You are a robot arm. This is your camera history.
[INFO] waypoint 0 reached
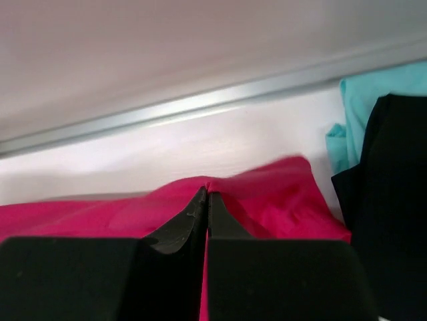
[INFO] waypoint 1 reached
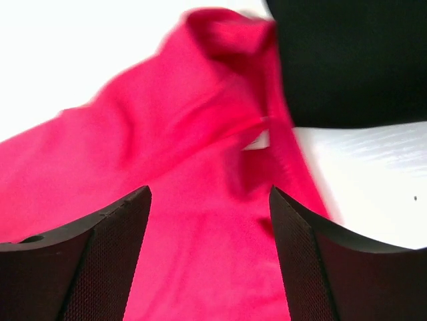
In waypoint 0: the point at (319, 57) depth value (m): 0.319
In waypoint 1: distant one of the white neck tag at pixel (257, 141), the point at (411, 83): white neck tag at pixel (257, 141)
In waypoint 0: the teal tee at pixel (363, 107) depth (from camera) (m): 0.266
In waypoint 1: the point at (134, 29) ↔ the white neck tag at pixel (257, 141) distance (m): 0.157
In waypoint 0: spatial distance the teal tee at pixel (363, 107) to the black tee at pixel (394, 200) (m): 0.097
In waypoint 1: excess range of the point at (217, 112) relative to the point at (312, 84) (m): 0.032
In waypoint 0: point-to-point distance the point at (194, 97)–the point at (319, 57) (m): 0.177
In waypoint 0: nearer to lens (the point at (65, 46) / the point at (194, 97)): point at (65, 46)
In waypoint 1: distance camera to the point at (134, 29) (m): 0.245
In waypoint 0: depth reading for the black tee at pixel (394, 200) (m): 0.229
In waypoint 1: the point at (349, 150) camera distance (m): 0.200
